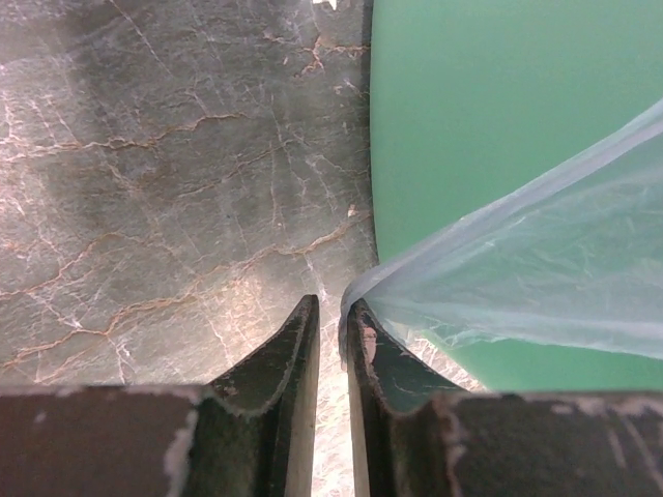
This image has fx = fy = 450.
**The bin seen at (513,83) is how far from the bag seen at (554,269)? I need it in inches. Number only.**
2.2

**Tell me the distance from the viewpoint to the bag seen at (554,269). I need it in inches. Number only.**
5.2

**From this vantage point, how far off is the bin seen at (513,83)? I need it in inches. Number only.**
4.9

**Check whether the point at (218,115) lies at a greater depth than the point at (577,37). True or false?**
True.

**What depth does the camera see the point at (445,388) at? I need it in inches. Number only.**
3.0

**please estimate depth for the point at (211,64)
I need it in inches. Number only.**
5.4

**depth check: the point at (508,262) beyond the point at (531,44)? True or false?**
True.

